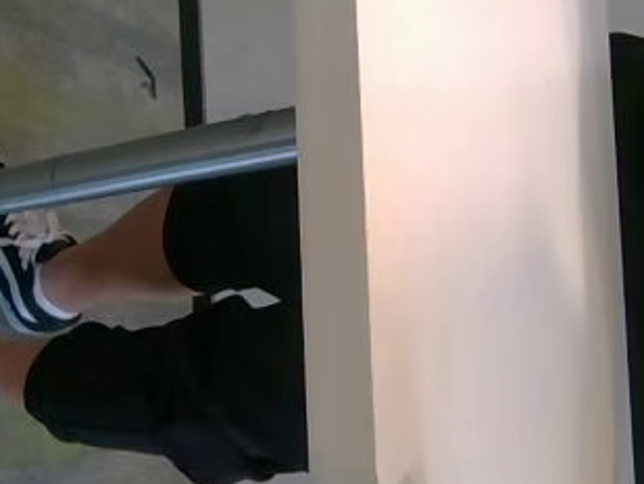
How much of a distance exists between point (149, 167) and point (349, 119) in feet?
0.962

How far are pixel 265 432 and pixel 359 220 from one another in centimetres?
49.6

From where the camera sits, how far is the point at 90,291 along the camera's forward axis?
3.121 ft

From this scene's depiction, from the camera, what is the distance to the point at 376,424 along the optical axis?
16.7 centimetres

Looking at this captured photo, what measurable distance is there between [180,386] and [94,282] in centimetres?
32.1

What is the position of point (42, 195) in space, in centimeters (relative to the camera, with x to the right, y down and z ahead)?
(-16.6, -2.8, 48.3)

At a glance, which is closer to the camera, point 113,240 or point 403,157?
point 403,157

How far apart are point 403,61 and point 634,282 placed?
373 mm

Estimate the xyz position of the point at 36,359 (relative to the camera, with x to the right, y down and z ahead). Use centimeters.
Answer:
(-27.6, 11.3, 77.4)

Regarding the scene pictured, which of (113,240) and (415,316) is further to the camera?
(113,240)

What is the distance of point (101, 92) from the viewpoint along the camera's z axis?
127.0 centimetres

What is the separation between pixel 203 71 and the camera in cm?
147.3

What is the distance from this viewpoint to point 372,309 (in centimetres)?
17.0

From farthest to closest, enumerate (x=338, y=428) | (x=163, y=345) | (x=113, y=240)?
(x=113, y=240) > (x=163, y=345) > (x=338, y=428)

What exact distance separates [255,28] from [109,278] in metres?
0.661

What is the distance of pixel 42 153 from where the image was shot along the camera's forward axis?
3.767 ft

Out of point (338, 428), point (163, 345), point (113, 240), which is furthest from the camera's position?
point (113, 240)

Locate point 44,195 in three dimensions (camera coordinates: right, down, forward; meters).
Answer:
(-0.164, -0.028, 0.482)

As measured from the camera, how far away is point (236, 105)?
1437 mm

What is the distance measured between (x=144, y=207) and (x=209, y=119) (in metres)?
0.604

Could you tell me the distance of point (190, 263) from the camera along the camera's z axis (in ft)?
2.691

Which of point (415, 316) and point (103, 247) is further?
point (103, 247)

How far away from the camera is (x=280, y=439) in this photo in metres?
0.637
